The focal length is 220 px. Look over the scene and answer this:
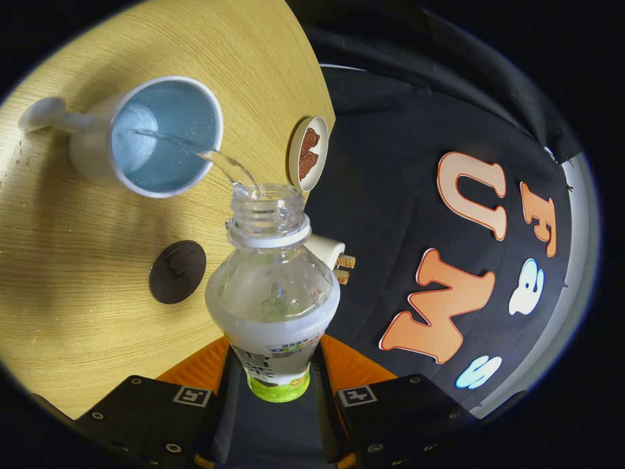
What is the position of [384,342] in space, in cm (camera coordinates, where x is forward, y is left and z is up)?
(53.8, -21.8, -34.5)

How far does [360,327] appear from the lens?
1.853 feet

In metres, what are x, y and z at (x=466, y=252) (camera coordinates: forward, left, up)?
(0.543, -0.464, -0.053)

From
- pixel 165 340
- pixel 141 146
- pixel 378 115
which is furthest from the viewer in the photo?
pixel 378 115

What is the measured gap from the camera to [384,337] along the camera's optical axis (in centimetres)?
54.2

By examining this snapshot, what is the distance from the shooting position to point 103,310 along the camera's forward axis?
149mm

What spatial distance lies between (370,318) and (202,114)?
622 millimetres

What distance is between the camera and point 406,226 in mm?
601

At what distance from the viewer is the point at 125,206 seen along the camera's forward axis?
0.162 meters

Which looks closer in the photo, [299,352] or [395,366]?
[299,352]

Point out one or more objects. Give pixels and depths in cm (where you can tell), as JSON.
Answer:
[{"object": "white plug", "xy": [333, 257], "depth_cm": 40.1}, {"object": "wooden table", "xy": [62, 274]}, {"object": "white cup", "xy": [164, 135]}, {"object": "dark round coaster", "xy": [177, 271], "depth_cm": 26.2}, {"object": "clear plastic bottle", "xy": [272, 294]}, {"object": "small white dish", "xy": [308, 153], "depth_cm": 51.4}]

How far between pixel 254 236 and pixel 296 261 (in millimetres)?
22

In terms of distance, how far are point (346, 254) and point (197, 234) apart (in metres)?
0.428

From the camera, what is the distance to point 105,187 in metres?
0.132

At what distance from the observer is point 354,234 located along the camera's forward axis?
0.628m

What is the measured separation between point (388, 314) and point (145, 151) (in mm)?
646

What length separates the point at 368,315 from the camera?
0.567 metres

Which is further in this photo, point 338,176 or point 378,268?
point 338,176
